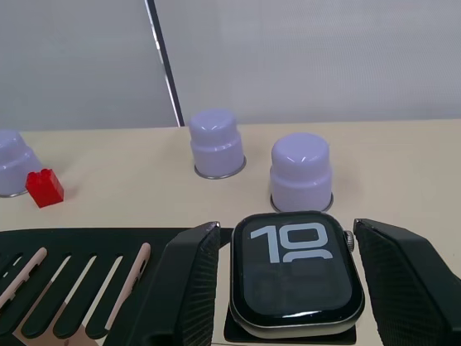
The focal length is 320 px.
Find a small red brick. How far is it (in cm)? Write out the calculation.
Location: (44, 186)
Edge pixels: (39, 171), (50, 204)
Size in the image = sqrt((50 - 39)**2 + (204 - 171)**2) = 35 px
Real size ~ 4.7 cm
Distance = focal length * real size / size in the image = 320 * 4.7 / 35 = 43.0 cm
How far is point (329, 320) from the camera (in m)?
0.077
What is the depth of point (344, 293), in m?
0.080
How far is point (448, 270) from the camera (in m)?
0.066
